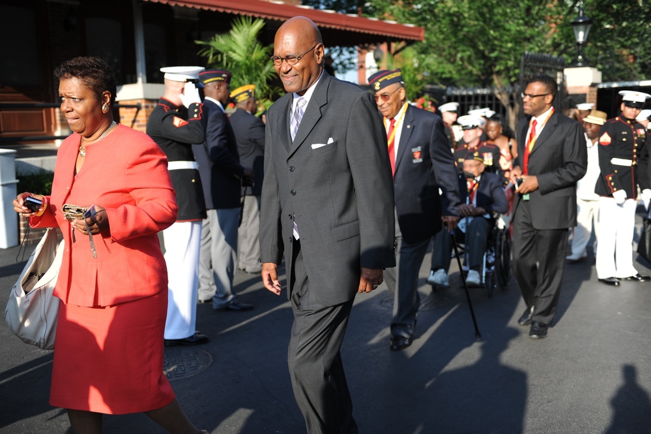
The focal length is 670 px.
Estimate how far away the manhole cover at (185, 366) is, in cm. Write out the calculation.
Opposite edges: (163, 365), (213, 361)
Actual span ≈ 38.7 cm
Span in pixels = sqrt((213 - 163)^2 + (365 - 361)^2) = 50 px
Depth = focal length * actual span / span in pixels = 670 * 38.7 / 50 = 518.6 cm
